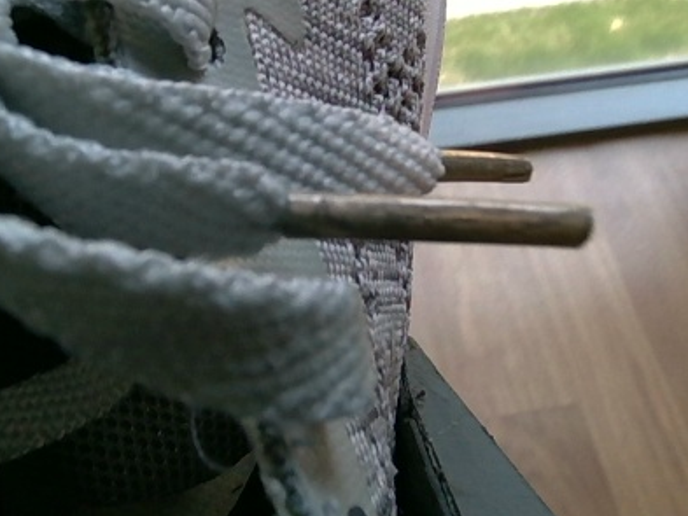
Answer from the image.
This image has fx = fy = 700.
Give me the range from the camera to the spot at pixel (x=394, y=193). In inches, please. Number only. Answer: 2.7
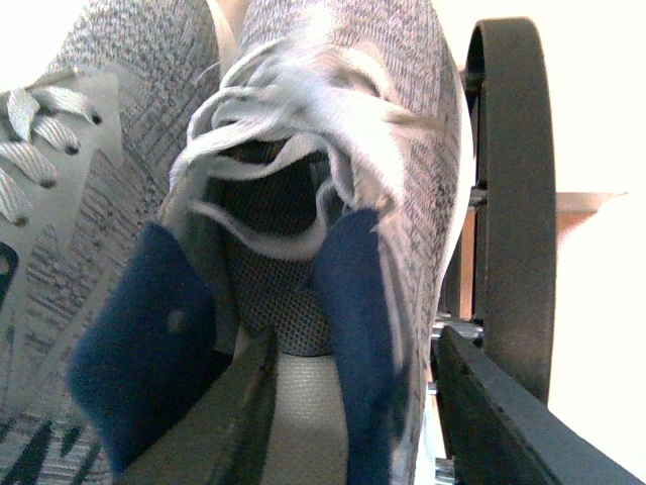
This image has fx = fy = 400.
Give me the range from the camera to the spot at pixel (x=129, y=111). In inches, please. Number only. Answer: 4.9
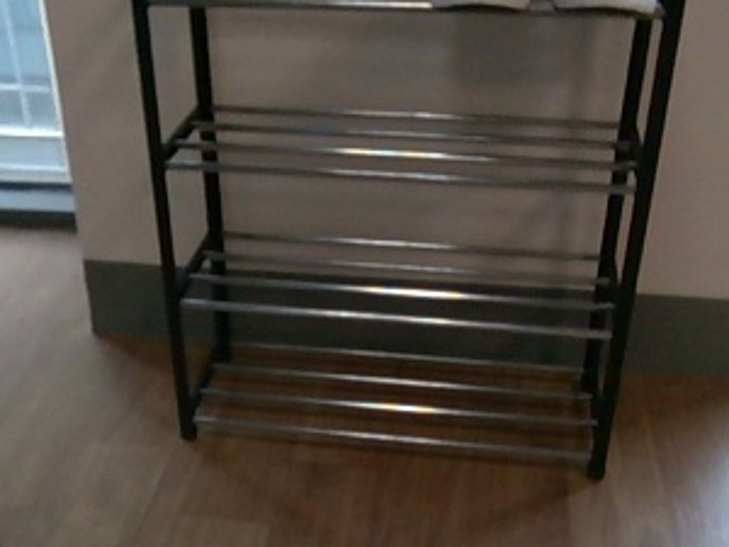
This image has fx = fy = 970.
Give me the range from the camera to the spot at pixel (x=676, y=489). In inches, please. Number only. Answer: 38.2
